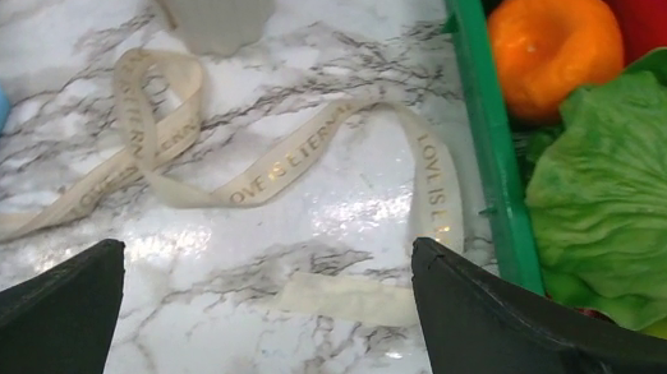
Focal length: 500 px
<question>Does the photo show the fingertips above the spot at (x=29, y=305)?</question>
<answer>Yes.</answer>
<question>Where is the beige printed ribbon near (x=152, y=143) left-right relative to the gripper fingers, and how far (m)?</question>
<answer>Approximately 0.081m to the left.</answer>
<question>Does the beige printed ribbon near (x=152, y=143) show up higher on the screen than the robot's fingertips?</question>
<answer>Yes.</answer>
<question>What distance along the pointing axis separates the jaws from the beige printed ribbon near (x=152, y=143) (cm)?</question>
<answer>That'd be 15.5cm.</answer>
